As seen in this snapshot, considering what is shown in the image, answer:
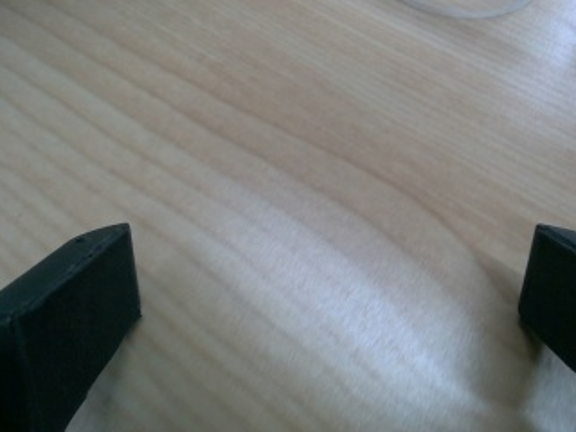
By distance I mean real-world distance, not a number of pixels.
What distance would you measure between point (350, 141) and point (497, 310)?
0.059 meters

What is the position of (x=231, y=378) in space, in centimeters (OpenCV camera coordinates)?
(-1.3, 3.7, 8.9)

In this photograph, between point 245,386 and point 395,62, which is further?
point 395,62

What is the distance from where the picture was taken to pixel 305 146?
4.52 inches

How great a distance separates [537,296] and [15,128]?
5.80 inches

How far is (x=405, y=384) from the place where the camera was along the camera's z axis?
0.287 feet

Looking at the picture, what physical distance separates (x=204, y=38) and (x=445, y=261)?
107 millimetres

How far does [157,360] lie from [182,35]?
0.352ft

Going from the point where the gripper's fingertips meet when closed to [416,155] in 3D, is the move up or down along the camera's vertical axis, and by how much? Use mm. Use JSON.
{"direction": "up", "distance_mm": 24}

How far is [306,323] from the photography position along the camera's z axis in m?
0.094

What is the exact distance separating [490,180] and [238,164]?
2.81 inches

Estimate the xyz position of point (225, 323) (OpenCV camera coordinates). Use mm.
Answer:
(-15, 26, 94)

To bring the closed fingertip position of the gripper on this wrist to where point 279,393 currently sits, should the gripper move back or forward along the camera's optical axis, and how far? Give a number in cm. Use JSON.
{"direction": "back", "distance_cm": 2.5}

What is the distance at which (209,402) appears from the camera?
87mm

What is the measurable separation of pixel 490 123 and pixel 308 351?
8.6 cm

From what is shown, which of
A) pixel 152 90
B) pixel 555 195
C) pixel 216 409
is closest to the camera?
pixel 216 409

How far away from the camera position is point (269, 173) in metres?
0.111

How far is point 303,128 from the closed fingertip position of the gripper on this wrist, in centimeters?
3.4

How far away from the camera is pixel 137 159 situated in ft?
0.377

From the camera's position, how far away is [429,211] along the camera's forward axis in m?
0.105

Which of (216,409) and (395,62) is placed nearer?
(216,409)

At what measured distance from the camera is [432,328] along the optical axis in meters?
0.092

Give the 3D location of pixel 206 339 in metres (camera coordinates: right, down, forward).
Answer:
(-0.019, 0.029, 0.092)

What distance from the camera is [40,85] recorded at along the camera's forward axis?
12.8cm

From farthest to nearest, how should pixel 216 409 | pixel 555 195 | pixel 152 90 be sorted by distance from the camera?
1. pixel 152 90
2. pixel 555 195
3. pixel 216 409

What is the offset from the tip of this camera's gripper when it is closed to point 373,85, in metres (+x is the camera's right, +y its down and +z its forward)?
(0.017, -0.048, 0.012)

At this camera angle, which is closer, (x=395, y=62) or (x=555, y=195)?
(x=555, y=195)
